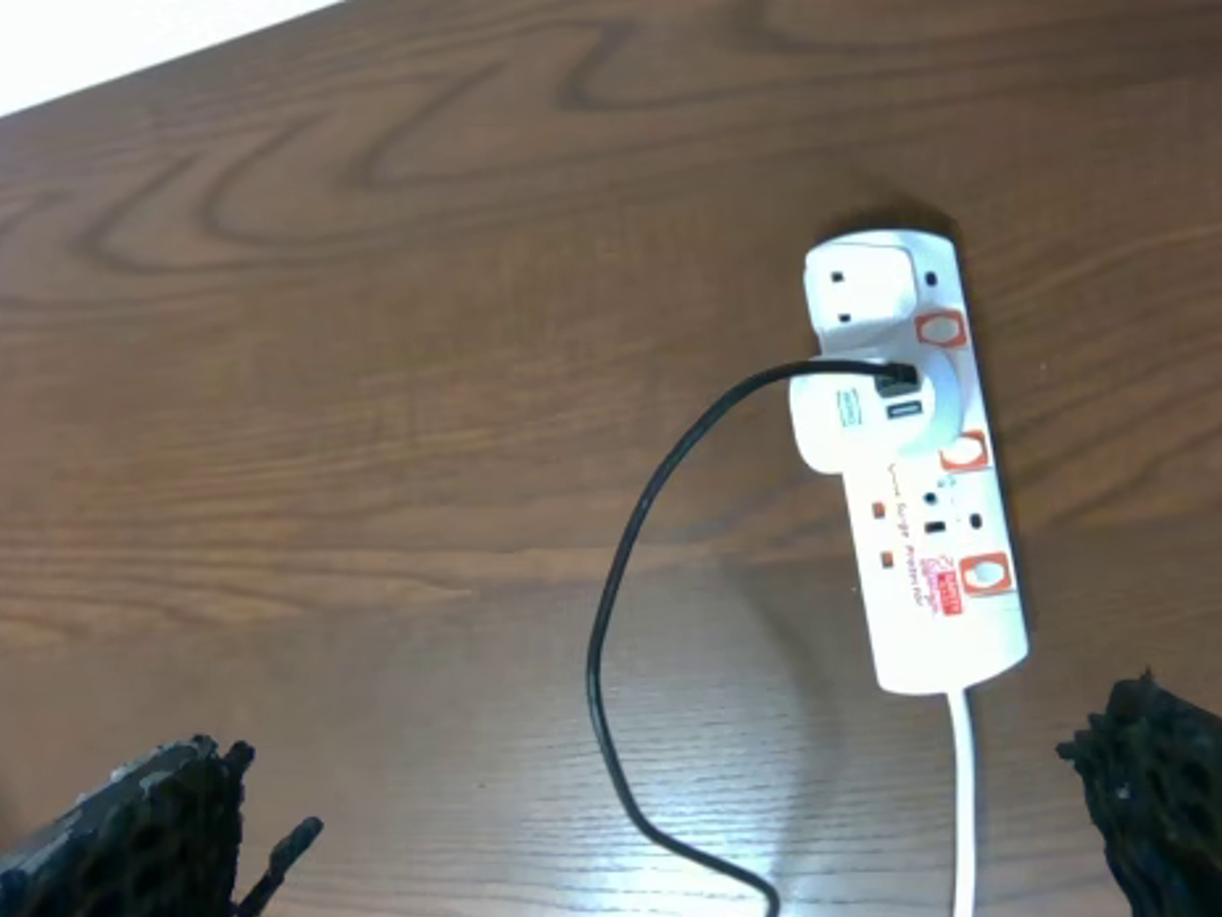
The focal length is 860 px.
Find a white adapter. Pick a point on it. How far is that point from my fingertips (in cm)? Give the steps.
Where the fingertips would meet: pixel (630, 783), depth ≈ 9.5 cm
White adapter: pixel (899, 436), depth ≈ 35.0 cm
Ahead = object depth − fingertip depth = 35.0 − 9.5 = 25.5 cm
Right of the fingertips ≈ 11.0 cm
Down from the fingertips ≈ -4.9 cm
Distance = √(ahead² + right² + down²) = √(25.5² + 11.0² + (-4.9)²) = 28.2 cm
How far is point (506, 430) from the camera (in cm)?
46.0
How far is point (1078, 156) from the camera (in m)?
0.390
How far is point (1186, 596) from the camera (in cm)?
37.1
